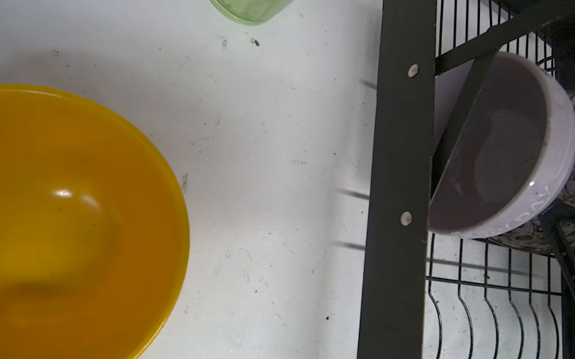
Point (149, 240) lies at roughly 0.15 m from the camera.
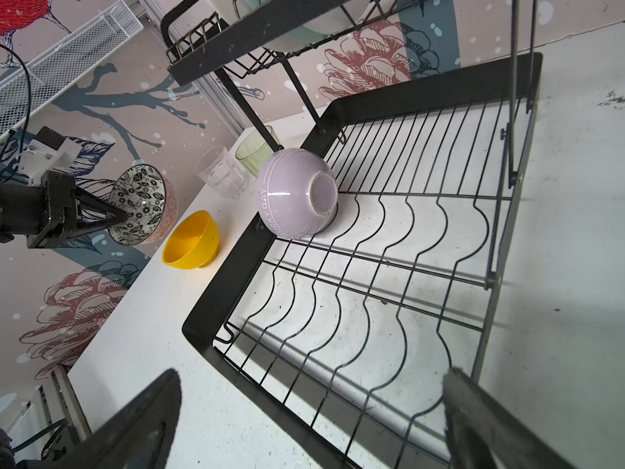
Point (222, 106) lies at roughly 0.80 m from the camera.
